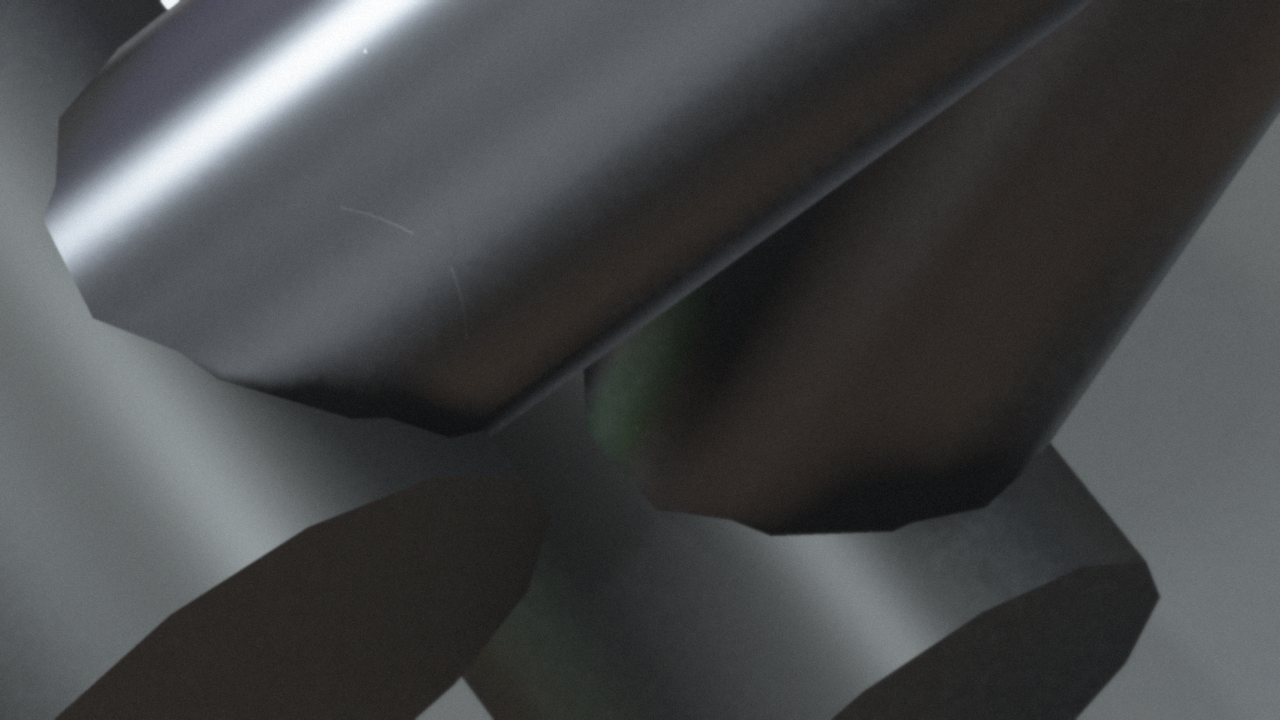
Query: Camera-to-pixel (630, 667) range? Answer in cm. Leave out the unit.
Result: 77
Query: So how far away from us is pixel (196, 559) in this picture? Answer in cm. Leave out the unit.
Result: 68
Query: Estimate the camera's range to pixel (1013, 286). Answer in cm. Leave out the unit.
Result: 72
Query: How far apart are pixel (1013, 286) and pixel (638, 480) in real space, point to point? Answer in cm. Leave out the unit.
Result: 7
